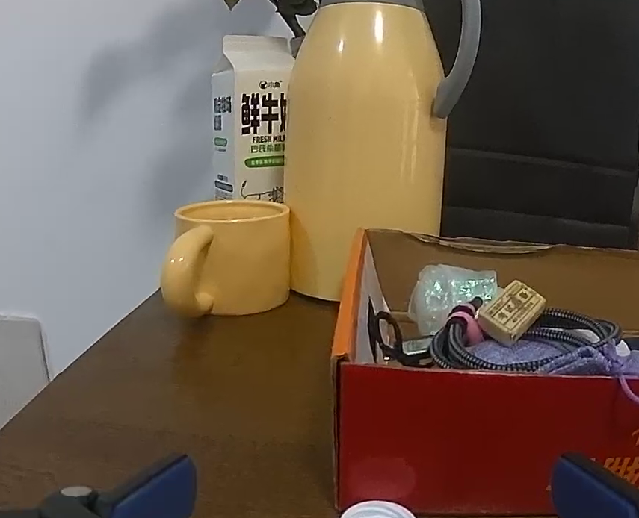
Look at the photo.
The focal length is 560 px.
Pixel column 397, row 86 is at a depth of 422 millimetres.
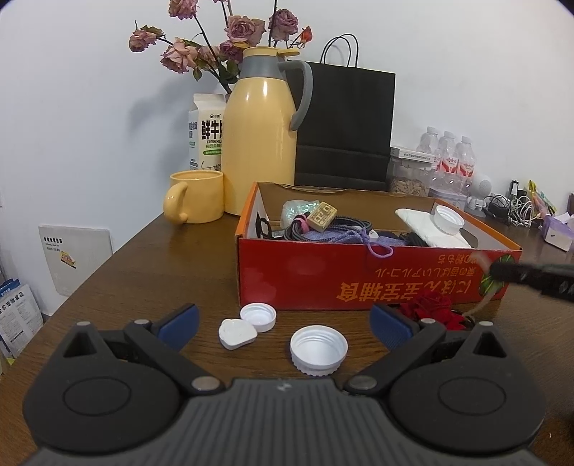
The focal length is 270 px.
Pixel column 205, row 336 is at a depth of 202 millimetres.
